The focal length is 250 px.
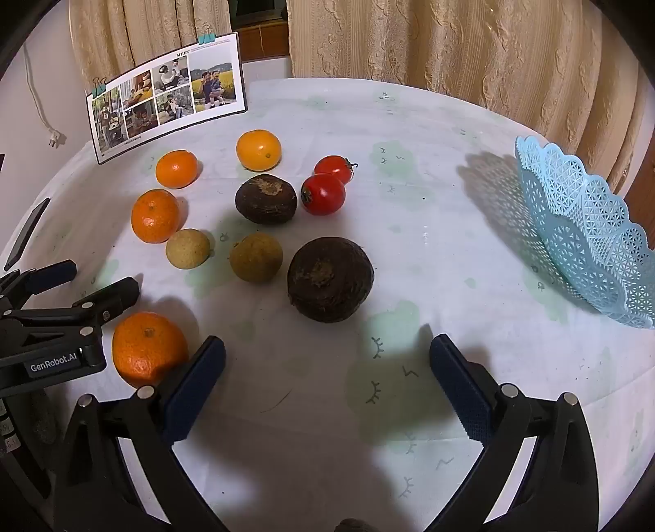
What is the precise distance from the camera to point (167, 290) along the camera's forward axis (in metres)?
0.133

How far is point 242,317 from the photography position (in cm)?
12.4

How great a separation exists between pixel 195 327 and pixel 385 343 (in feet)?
0.324

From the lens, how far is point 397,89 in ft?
1.103

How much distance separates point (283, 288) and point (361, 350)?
0.171ft

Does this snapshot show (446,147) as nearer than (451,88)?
Yes

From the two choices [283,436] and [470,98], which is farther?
[470,98]

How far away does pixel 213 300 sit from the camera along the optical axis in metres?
0.130

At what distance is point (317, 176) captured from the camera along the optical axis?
15.6 cm

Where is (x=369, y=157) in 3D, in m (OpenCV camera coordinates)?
(0.041, -0.103, 0.215)

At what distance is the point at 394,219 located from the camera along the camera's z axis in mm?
163

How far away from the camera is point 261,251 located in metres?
0.123

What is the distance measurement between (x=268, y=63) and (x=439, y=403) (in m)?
0.824

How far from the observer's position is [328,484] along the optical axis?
0.249 feet

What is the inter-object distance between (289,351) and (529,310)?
0.478 ft

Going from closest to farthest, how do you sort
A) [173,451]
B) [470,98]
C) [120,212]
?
[173,451]
[120,212]
[470,98]

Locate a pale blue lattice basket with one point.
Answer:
[590, 229]

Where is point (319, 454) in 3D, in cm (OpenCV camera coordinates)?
(-0.2, 7.8, 8.5)
